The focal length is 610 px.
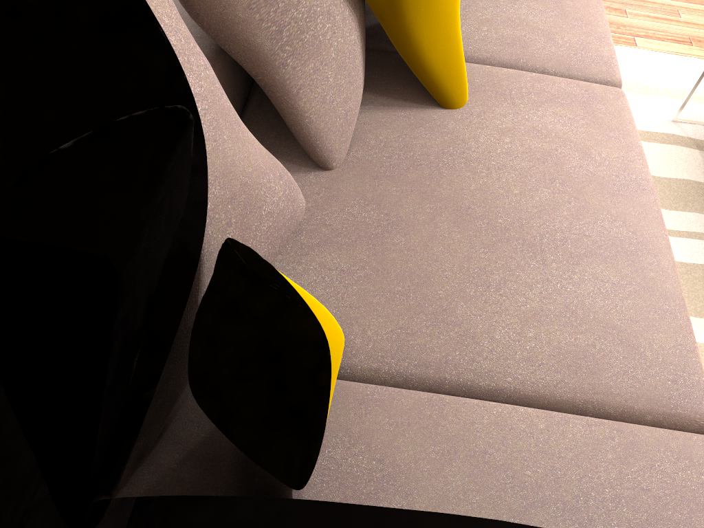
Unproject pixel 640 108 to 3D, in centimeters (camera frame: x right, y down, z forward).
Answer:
(119, -64, 253)

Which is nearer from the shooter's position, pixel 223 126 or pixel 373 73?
pixel 223 126

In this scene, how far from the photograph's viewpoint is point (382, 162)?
133 centimetres

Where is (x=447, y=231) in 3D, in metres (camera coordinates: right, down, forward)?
(0.19, -0.06, 1.21)

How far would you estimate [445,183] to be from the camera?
129cm

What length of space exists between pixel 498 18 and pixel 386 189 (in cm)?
82

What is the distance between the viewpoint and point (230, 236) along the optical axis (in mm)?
928

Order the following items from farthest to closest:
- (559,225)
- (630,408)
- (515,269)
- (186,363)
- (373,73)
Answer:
(373,73), (559,225), (515,269), (630,408), (186,363)

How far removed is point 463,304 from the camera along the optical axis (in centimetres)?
112

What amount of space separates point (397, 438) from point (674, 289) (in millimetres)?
664

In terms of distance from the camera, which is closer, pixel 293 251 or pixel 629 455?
pixel 629 455

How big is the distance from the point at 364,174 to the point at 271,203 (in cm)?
31

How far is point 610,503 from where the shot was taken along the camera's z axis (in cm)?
91

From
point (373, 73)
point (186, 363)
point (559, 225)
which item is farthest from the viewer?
point (373, 73)

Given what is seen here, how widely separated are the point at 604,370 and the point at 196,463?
701 millimetres

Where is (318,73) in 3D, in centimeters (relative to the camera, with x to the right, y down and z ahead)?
(-7, -38, 122)

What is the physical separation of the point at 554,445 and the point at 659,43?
2.60m

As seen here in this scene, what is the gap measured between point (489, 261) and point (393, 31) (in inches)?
21.7

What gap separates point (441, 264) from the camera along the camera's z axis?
1164 millimetres

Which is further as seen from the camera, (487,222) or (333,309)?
(487,222)

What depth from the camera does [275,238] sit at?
1.10 metres

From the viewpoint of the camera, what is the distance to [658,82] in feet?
8.73

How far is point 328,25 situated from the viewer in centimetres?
121
